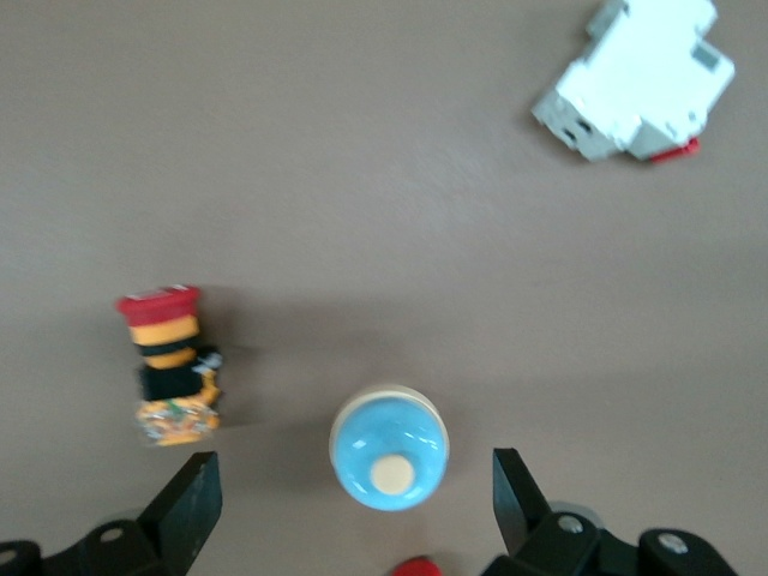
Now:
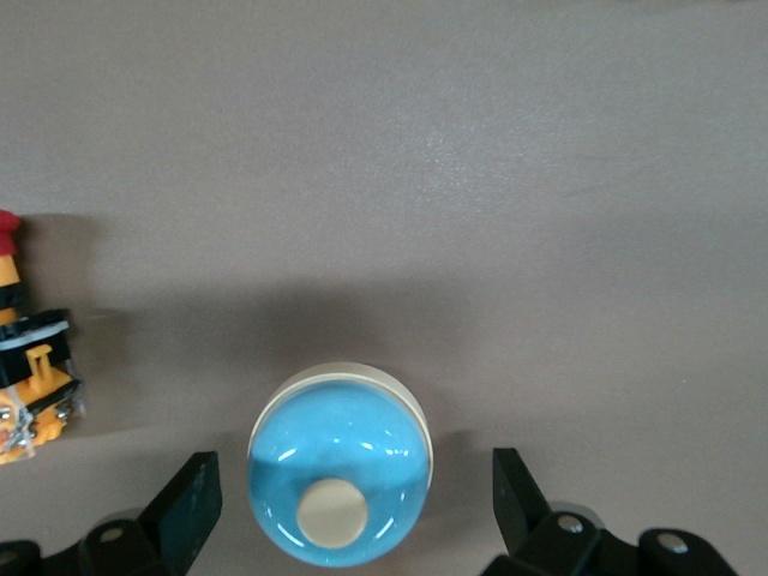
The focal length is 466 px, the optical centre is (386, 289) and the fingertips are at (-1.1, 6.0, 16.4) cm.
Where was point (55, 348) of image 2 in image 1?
[214, 371]
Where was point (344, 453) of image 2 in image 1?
[395, 439]
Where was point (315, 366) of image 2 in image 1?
[370, 386]
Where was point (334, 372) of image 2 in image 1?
[386, 390]
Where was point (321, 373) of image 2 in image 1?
[378, 391]
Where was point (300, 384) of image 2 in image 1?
[365, 398]
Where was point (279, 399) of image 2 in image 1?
[352, 406]
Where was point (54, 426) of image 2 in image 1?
[213, 420]
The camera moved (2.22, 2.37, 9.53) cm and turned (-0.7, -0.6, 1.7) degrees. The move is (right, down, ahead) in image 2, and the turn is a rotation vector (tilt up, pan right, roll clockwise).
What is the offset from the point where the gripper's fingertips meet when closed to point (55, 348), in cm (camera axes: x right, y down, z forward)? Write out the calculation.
In image 1: (214, 371)
Lens distortion: small
With the camera's turn undone = (214, 371) rotated by (0.7, 0.6, -1.7) degrees = (222, 370)
Parallax in x = 222 - 55 = 167 px
Pixels from centre = 222 - 386 = -164 px
Depth = (focal length * move right - pixels from centre * move ahead) / parallax = (466 * 2.22 - (-164) * 9.53) / 167 = (1034.52 - (-1562.92)) / 167 = 2597.44 / 167 = 15.6 cm
Right of the camera = (x - centre x) * depth / focal length = (55 - 386) * 15.6 / 466 = -11.1 cm
Down from the camera = (y - centre y) * depth / focal length = (348 - 289) * 15.6 / 466 = 2.0 cm
From the fingertips = (right, down, depth) - fingertips = (-11.1, 2.0, 15.6) - (-1.1, 6.0, 16.4) = (-10.0, -4.0, -0.8) cm
Would closing now pinch that exact spot? no
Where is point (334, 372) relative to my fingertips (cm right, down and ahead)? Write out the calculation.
In image 1: (386, 390)
Lens distortion: small
With the camera's turn undone = (386, 390) rotated by (0.7, 0.6, -1.7) degrees = (394, 384)
Parallax in x = 394 - 334 = 60 px
Pixels from centre = 394 - 386 = 8 px
Depth = (focal length * move right - pixels from centre * move ahead) / parallax = (466 * 2.22 - 8 * 9.53) / 60 = (1034.52 - 76.24) / 60 = 958.28 / 60 = 16.0 cm
Right of the camera = (x - centre x) * depth / focal length = (334 - 386) * 16.0 / 466 = -1.8 cm
Down from the camera = (y - centre y) * depth / focal length = (372 - 289) * 16.0 / 466 = 2.8 cm
From the fingertips = (right, down, depth) - fingertips = (-1.8, 2.8, 16.0) - (-1.1, 6.0, 16.4) = (-0.7, -3.2, -0.4) cm
Would closing now pinch that exact spot? no
